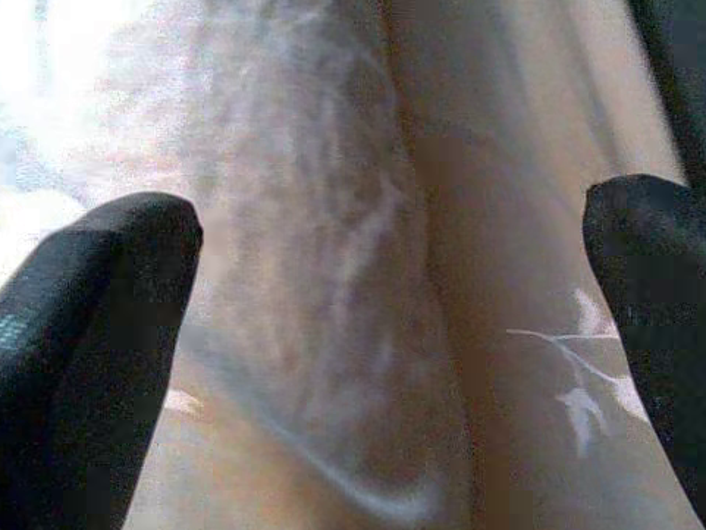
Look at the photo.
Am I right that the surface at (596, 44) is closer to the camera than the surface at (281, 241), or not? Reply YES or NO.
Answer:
NO.
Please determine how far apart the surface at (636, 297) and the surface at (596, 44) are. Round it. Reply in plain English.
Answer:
That's roughly 30 cm.
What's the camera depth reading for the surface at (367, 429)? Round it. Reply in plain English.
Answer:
Roughly 13 cm from the viewpoint.
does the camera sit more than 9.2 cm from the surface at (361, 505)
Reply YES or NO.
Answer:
YES.
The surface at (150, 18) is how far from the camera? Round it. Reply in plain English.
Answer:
I'd say 17 cm.
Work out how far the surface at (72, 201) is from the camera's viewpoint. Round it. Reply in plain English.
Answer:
Somewhere near 14 cm.
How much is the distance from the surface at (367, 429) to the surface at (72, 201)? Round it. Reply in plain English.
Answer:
About 9 cm, straight-line.
